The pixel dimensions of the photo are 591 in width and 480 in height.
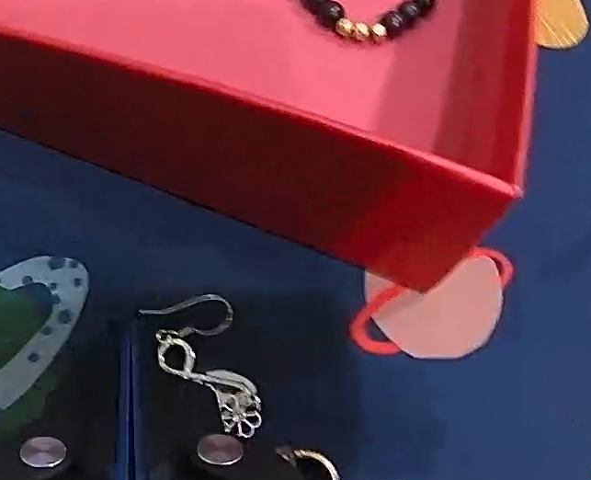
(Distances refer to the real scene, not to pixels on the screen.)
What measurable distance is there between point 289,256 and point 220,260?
1.6 cm

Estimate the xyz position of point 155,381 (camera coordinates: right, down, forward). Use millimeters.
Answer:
(-25, 26, 101)

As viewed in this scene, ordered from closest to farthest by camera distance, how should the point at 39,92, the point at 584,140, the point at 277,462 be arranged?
the point at 277,462
the point at 39,92
the point at 584,140

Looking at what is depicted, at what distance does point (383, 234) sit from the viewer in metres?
0.115

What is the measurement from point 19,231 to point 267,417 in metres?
0.075

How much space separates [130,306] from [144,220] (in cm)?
2.2

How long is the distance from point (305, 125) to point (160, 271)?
0.187ft

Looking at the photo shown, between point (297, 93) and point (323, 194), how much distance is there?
0.054 metres

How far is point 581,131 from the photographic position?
160mm

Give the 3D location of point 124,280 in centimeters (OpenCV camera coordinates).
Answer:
(-3.9, 1.0, 12.8)

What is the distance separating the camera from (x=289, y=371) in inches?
4.85

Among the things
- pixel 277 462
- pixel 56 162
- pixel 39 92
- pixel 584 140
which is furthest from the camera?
pixel 584 140

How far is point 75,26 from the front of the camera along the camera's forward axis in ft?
0.522

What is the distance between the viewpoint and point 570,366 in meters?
0.130

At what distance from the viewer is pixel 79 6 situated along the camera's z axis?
0.162m

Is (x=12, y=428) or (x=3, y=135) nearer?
(x=12, y=428)

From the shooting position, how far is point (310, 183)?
0.353 ft

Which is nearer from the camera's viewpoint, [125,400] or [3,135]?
[125,400]

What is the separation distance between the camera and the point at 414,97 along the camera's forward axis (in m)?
0.156

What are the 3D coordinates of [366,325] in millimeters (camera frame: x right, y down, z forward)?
(17, 19, 128)

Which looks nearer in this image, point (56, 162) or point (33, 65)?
point (33, 65)

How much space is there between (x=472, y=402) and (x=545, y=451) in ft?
0.080

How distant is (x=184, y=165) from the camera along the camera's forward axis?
12.0 centimetres
